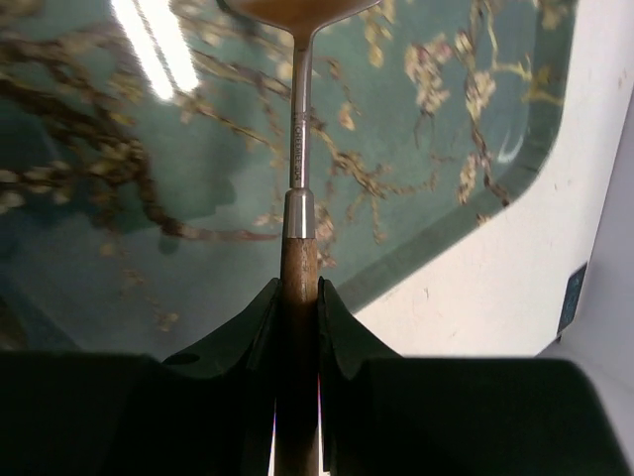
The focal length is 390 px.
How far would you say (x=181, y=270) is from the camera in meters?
0.171

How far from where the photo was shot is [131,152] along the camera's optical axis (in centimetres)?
13.9

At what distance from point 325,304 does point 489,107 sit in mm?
180

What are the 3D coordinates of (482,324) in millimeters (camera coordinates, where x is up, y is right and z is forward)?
(-76, 155, 362)

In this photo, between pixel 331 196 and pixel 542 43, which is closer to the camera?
pixel 331 196

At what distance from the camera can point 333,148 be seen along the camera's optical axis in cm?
18.3

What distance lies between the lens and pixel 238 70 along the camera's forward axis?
14.5 cm

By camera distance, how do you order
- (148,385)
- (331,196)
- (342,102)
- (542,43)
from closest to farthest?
(148,385), (342,102), (331,196), (542,43)

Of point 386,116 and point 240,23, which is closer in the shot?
point 240,23

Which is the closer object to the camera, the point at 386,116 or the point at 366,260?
the point at 386,116

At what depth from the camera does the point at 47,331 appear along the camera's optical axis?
0.150 m

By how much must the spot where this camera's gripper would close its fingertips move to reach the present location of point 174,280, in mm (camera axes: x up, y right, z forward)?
(1, -57, 22)

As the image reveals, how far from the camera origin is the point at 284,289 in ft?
0.377

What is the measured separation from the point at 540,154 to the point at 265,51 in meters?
0.202

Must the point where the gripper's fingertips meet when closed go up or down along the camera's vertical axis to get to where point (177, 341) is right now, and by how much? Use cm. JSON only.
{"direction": "down", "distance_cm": 3.1}

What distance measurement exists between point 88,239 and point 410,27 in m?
0.164

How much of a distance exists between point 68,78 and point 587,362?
0.631 metres

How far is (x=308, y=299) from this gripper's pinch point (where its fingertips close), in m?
0.036

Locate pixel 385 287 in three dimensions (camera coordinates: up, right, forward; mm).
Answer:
(-26, 41, 231)

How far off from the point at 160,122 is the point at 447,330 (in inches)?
10.99

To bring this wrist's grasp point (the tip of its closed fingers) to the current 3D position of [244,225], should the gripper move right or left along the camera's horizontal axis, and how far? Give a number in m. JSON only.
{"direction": "left", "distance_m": 0.027}

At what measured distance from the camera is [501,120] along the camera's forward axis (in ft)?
0.781

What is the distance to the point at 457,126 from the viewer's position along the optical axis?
8.64 inches

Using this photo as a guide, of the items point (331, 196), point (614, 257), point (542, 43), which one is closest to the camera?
point (331, 196)

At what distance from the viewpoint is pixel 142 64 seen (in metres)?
0.128

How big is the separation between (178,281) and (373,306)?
0.447ft

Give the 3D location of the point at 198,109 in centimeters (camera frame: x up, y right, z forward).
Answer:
(5.0, -4.4, 14.4)
